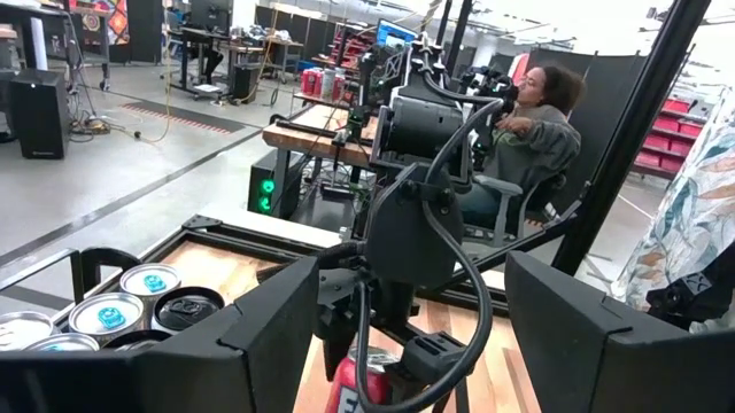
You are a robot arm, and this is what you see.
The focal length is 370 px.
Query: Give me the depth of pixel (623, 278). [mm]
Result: 2836 mm
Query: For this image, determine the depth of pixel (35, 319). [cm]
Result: 30.6 cm
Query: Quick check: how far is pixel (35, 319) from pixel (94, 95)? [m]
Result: 5.548 m
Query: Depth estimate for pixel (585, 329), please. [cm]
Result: 6.9 cm
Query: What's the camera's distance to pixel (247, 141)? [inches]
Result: 166.4 in
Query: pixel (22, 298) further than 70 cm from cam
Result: yep
